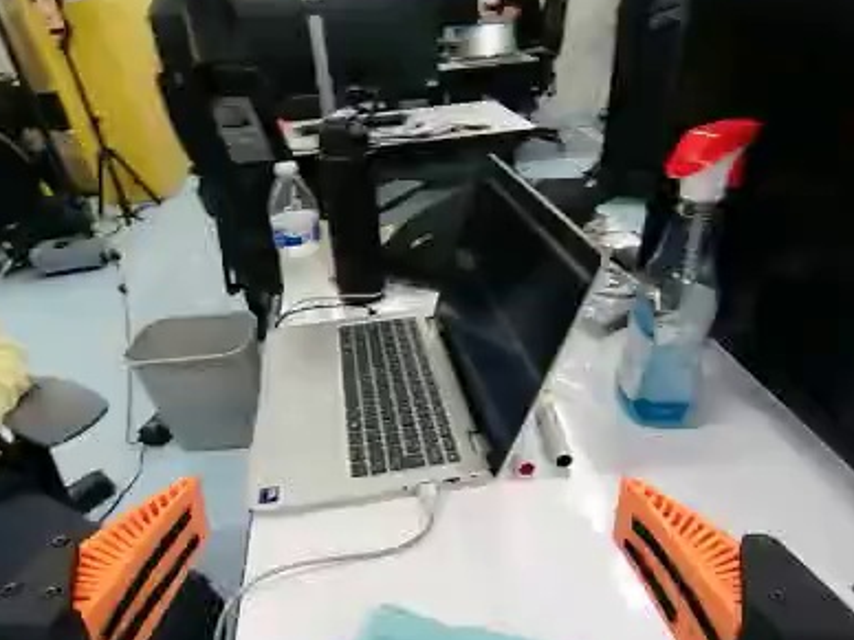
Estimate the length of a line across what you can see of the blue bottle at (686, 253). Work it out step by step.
Physical size: about 27.3 cm
Edges: (648, 425), (716, 123)
Apparent size = sqrt((716 - 648)^2 + (425 - 123)^2) = 310 px
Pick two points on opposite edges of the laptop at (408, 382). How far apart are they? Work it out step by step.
Physical size: about 35.4 cm
Edges: (259, 509), (582, 236)
Apparent size = sqrt((582 - 259)^2 + (509 - 236)^2) = 423 px
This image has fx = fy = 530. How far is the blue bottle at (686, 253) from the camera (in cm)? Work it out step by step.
Depth = focal length * physical size / apparent size = 530 * 27.3 / 310 = 46.7 cm
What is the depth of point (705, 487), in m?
0.461
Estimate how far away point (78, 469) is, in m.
1.631
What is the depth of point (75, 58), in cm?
334.0
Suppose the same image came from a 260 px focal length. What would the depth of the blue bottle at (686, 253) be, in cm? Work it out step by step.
Depth = focal length * physical size / apparent size = 260 * 27.3 / 310 = 22.9 cm
